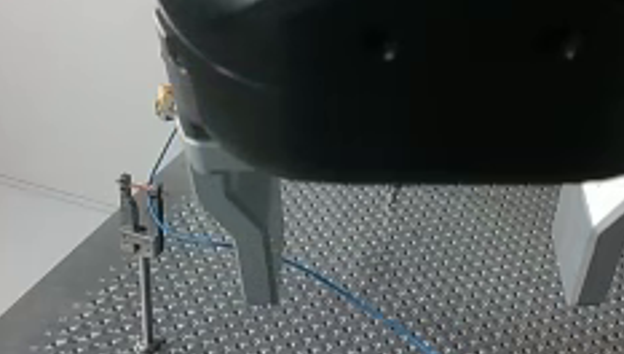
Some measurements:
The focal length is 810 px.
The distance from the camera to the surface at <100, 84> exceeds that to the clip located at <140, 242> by one hundred twenty-three centimetres.
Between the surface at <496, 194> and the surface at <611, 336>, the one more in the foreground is the surface at <611, 336>.
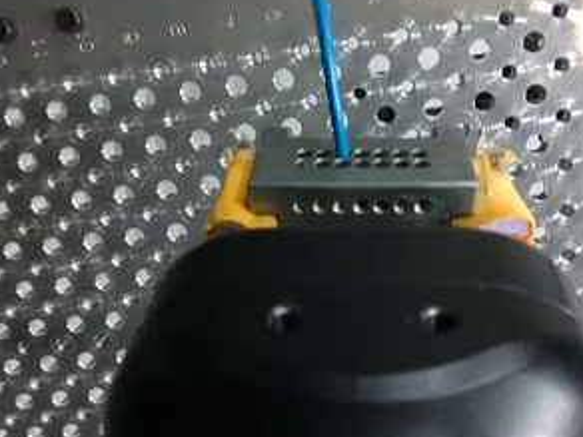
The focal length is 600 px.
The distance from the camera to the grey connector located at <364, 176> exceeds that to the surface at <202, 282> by four centimetres.
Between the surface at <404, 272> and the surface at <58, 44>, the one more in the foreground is the surface at <404, 272>.
